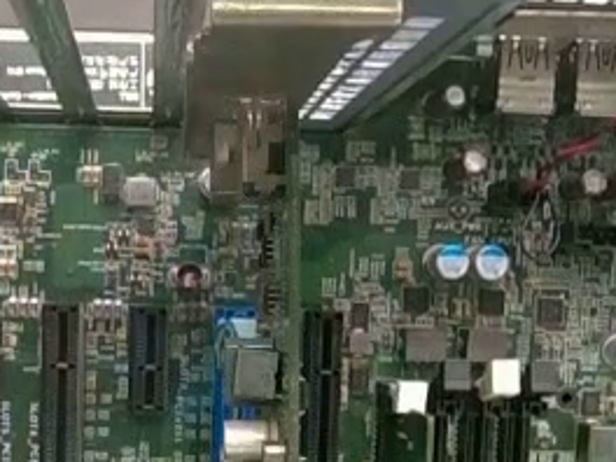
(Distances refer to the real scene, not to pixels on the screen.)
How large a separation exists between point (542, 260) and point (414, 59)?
0.092 meters

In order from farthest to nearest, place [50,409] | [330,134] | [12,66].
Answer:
[330,134] > [50,409] > [12,66]

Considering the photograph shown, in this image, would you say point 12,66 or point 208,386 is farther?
point 208,386

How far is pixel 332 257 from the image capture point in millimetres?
226

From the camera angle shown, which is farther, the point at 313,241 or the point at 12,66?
the point at 313,241

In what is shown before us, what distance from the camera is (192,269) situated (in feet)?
0.714

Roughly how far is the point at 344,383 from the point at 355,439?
0.046 feet

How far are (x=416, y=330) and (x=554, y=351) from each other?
0.036 meters

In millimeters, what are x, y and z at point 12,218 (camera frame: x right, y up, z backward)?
(-70, 3, -213)

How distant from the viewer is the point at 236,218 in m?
0.223

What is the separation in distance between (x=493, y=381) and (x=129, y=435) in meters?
0.086

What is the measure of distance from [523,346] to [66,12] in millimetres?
144

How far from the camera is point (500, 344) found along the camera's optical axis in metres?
0.229

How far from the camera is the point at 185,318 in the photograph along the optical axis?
0.719 ft

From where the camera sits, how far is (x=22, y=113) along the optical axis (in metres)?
0.209

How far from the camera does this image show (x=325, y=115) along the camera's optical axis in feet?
0.686

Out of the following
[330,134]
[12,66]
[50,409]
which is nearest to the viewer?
[12,66]

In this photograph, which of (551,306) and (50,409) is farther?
(551,306)

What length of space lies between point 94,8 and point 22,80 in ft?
0.163

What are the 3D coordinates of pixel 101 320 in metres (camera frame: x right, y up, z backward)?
(-0.049, -0.021, -0.216)

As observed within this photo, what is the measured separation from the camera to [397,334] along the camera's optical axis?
0.228 meters

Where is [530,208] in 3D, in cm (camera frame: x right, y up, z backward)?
(5.3, 0.5, -23.2)

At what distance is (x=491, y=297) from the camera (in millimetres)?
232
